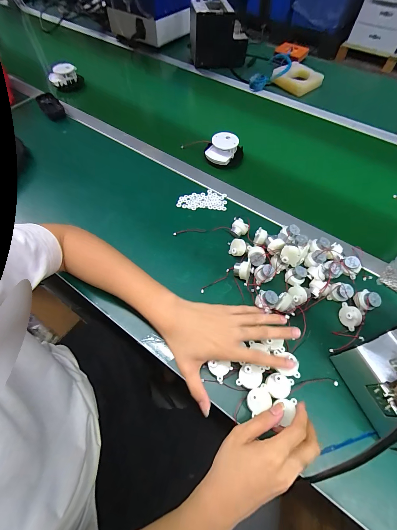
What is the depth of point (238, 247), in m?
0.452
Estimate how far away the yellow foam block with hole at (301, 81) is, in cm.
82.1
